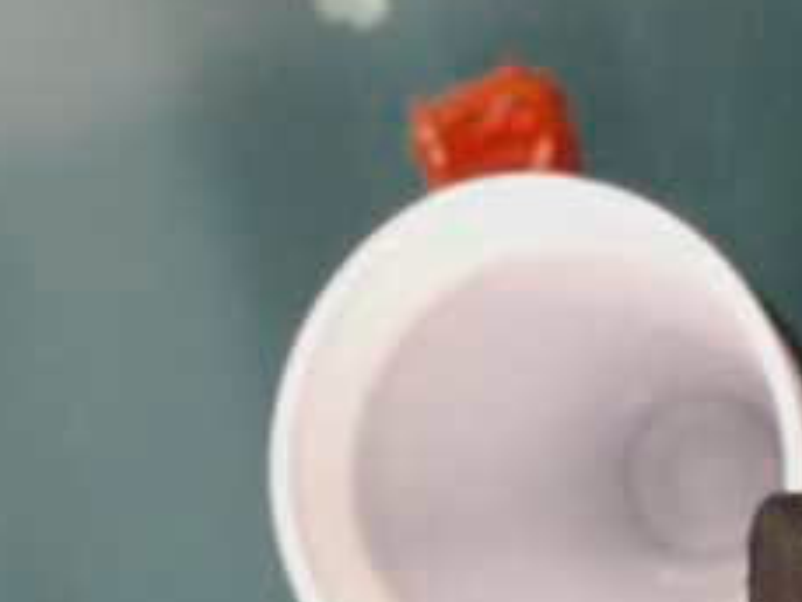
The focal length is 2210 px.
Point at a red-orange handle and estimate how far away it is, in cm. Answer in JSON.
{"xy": [499, 124], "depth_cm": 32.4}
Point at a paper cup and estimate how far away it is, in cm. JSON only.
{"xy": [541, 467], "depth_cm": 35.6}
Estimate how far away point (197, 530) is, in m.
0.40
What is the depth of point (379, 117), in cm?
39.3
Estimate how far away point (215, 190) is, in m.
0.40
